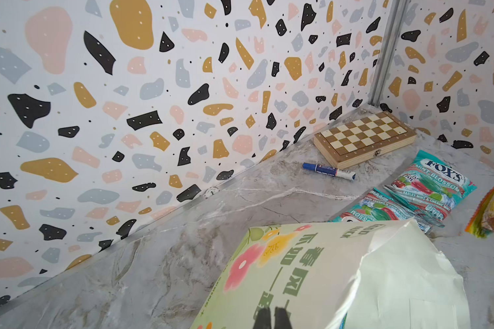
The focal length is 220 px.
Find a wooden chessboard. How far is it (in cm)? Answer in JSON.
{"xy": [370, 136], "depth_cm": 58.5}
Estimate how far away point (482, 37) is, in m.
0.497
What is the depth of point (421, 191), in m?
0.461
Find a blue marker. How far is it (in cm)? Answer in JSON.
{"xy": [324, 169], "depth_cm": 54.6}
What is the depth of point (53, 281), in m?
0.445
